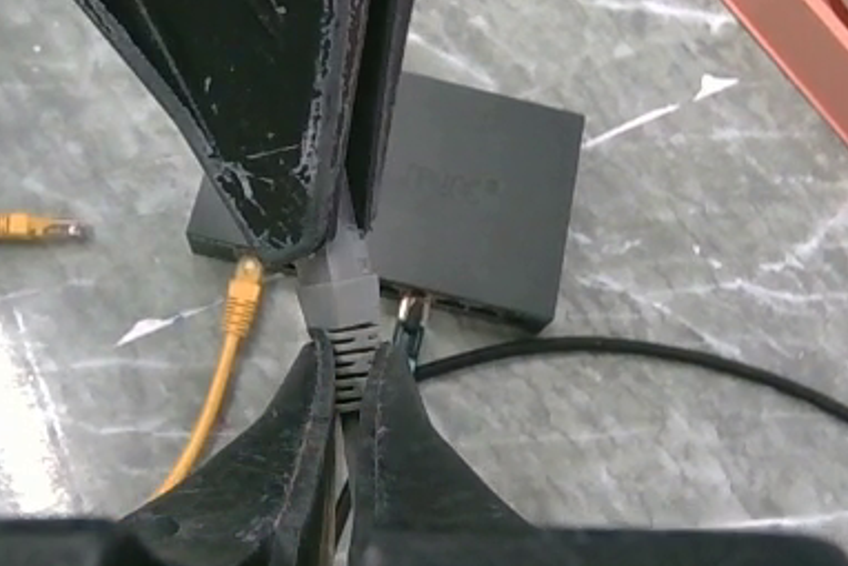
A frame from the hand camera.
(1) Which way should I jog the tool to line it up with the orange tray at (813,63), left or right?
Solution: Right.
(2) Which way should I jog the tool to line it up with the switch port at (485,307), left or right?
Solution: Right.
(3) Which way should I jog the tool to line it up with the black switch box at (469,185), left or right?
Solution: Right.
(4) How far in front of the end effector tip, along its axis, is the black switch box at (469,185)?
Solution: 188mm.
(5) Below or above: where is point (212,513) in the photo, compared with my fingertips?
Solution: Below.
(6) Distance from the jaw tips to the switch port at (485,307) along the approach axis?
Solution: 139mm.
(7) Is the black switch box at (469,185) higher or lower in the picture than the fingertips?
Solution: Higher.
